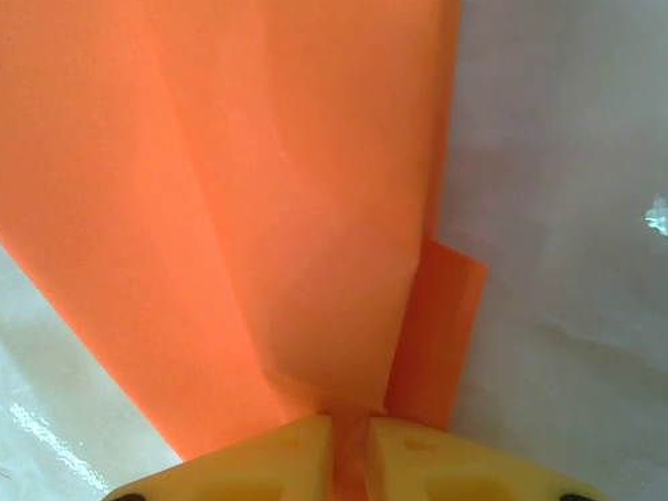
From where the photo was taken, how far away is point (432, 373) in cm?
8.1

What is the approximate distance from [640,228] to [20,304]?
0.384 ft

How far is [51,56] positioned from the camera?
8.8 centimetres

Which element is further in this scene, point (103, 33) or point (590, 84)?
point (103, 33)

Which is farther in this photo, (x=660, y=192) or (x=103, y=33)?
(x=103, y=33)

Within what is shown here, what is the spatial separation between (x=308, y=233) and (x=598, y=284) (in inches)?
1.65

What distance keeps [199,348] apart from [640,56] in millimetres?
82

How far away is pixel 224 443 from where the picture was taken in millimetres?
102

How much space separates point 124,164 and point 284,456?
0.180ft

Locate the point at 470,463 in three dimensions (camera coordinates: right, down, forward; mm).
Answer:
(19, 29, 71)

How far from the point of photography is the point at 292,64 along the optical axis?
7.3cm

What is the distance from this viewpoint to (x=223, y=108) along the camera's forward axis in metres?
0.08

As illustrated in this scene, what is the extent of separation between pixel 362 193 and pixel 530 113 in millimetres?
25

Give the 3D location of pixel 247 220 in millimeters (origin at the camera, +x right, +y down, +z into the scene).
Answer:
(-14, -5, 85)

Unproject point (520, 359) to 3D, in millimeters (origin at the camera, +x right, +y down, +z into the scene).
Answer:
(28, 16, 78)

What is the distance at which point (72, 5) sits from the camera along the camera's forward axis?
84 mm

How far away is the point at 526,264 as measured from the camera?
0.07 metres

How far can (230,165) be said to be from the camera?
83 mm

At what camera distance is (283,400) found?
93 millimetres

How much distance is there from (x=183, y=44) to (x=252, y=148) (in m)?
0.02
